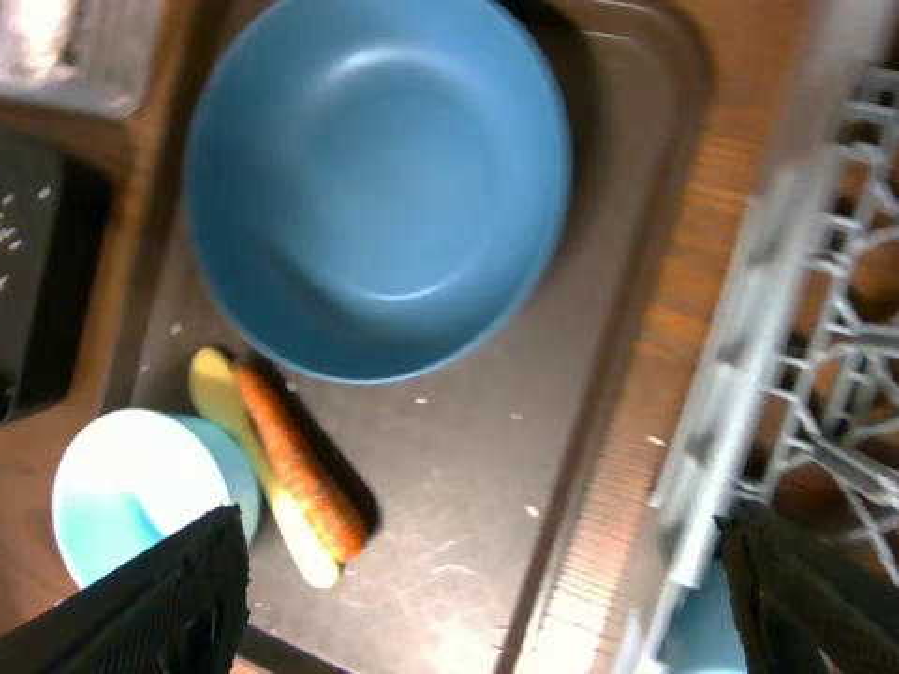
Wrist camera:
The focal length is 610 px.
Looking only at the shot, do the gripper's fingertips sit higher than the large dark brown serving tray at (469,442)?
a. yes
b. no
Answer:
b
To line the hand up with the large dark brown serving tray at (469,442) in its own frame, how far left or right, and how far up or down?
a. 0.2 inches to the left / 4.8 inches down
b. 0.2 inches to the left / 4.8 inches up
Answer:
a
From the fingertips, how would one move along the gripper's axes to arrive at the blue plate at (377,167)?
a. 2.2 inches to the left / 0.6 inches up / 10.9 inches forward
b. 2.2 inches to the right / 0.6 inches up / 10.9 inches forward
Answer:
a
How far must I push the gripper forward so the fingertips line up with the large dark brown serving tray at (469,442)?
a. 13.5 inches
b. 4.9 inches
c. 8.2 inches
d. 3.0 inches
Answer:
c
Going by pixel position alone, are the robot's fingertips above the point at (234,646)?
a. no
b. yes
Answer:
b
